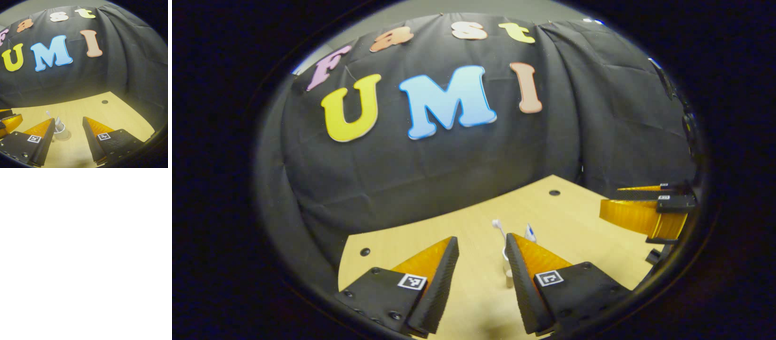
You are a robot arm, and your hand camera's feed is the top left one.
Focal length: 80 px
The spot at pixel (126, 107) is it farther from camera than the spot at pixel (73, 100)?

nope

Judging from the image, how far is the wooden desktop located at (103, 112) from the spot at pixel (12, 64)?

91.5 cm

What distance is the wooden desktop located at (103, 112) from the camera at?

44.7 cm

So how far away from us is the spot at pixel (3, 74) in this picture?

47.5 cm

What's the camera depth reading for the spot at pixel (69, 71)?

60.1 cm

At what distance from the camera does the spot at pixel (12, 64) appear?

48.6 cm

